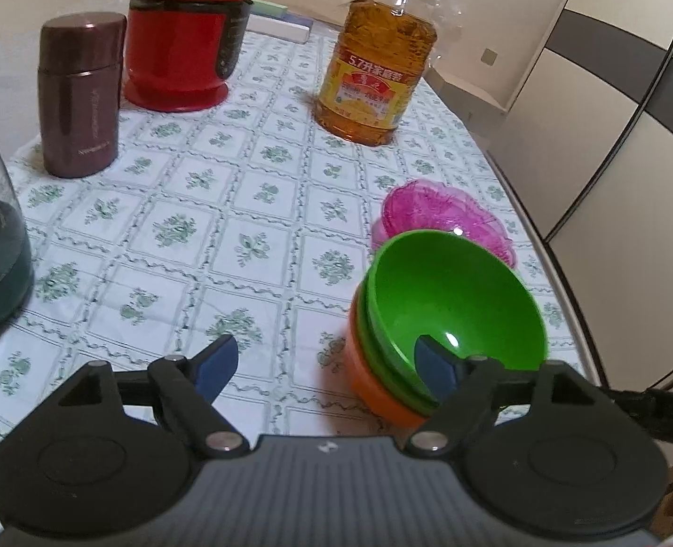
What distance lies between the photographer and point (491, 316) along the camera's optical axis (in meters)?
0.289

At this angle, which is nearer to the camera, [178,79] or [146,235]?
[146,235]

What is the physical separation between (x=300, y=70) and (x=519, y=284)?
0.777m

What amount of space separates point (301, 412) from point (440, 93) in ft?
5.679

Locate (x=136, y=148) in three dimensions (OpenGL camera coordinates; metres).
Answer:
(-0.277, 0.170, -0.406)

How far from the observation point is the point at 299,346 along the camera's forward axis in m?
0.301

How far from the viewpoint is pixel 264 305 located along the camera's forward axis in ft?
1.039

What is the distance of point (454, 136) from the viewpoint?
2.615 feet

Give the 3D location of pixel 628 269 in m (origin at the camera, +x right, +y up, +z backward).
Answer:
(1.115, -0.005, -0.997)

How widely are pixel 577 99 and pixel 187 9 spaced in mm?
1743

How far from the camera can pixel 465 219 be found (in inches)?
18.75

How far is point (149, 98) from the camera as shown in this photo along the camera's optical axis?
1.562ft

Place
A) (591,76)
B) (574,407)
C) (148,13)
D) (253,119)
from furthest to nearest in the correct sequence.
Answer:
(591,76), (253,119), (148,13), (574,407)

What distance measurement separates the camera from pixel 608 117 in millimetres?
1087

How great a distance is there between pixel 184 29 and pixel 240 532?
0.577 meters

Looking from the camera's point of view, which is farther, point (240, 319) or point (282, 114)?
point (282, 114)

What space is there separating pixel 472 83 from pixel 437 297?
2.032m

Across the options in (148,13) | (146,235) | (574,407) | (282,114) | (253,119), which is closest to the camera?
(574,407)

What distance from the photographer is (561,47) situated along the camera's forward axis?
1.348 meters

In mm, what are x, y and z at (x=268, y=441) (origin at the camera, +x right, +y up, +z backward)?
(-13, -33, -62)

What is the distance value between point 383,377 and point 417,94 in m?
1.018

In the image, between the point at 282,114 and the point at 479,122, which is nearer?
the point at 282,114

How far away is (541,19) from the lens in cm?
140.1
